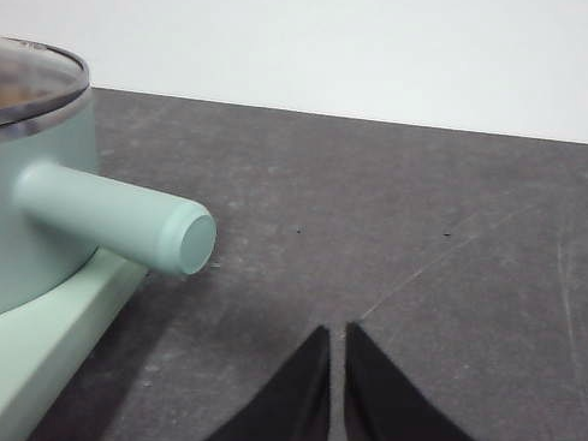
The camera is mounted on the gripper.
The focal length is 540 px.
I need to know which of the spot at pixel <487, 367> and the spot at pixel <13, 230> is farther from the camera.
Answer: The spot at pixel <487, 367>
I need to know which of the spot at pixel <429, 252> and the spot at pixel <231, 101> is farther from the camera.
Answer: The spot at pixel <231, 101>
I need to know which of the spot at pixel <130, 213> and the spot at pixel <344, 160> is farther from the camera.
Answer: The spot at pixel <344, 160>
Is the spot at pixel <401, 54> nearer than 1300 mm to the camera or not? Answer yes or no.
Answer: Yes
how far the spot at pixel <401, 54> from the spot at pixel <429, 252>
Answer: Approximately 340 mm
